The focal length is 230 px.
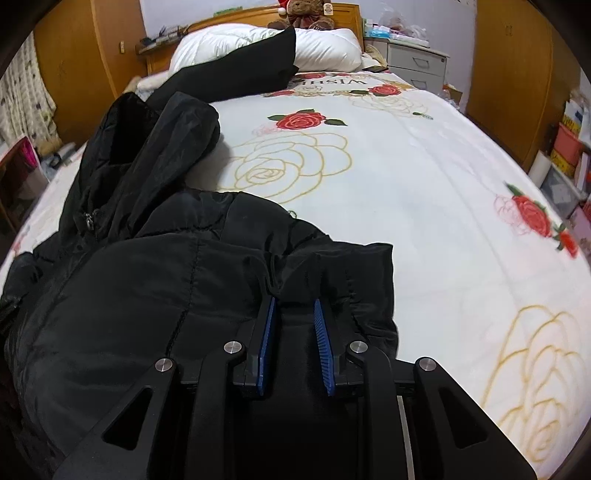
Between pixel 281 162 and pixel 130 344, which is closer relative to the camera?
pixel 130 344

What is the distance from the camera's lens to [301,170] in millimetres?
248

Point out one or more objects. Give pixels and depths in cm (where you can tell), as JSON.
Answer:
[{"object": "teddy bear", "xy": [306, 14]}, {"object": "white rose-print cover", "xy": [406, 184], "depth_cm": 21.7}, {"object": "bedside cabinet", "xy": [413, 62]}]

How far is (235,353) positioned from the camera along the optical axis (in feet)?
0.233

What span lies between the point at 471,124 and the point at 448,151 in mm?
235

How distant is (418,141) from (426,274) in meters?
0.247

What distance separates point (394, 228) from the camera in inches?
7.05

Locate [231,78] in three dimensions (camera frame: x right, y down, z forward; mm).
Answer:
(-175, -476, 489)

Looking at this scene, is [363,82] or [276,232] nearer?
[276,232]

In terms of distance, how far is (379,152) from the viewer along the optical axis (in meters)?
0.263

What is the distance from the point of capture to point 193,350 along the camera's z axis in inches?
4.34

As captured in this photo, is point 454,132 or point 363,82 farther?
point 363,82

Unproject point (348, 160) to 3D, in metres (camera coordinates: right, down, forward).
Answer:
(0.065, -0.105, 0.254)

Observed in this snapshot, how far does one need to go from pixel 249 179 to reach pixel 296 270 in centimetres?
15.8

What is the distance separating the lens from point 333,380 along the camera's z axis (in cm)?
6.3

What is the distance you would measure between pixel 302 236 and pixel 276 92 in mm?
556

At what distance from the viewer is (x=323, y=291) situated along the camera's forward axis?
0.126m

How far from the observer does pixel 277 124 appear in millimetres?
354
